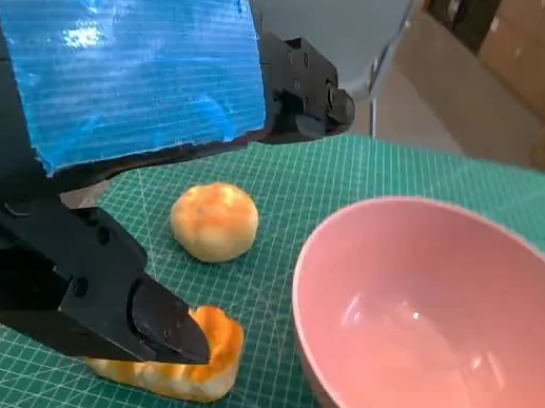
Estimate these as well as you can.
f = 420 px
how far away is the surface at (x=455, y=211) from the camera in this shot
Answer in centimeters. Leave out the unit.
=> 32.2
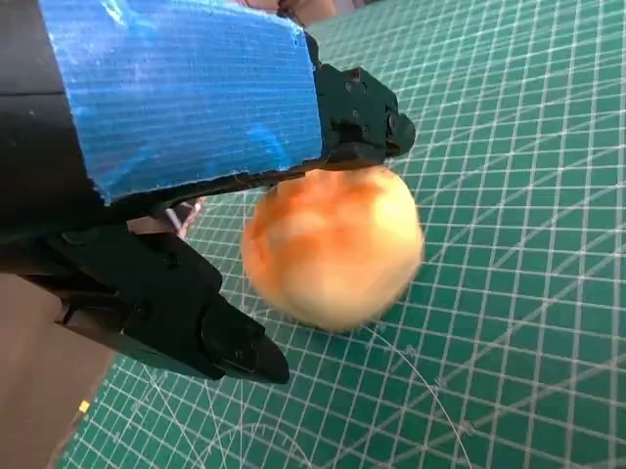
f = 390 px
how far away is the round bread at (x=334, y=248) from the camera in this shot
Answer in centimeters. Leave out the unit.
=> 13.5
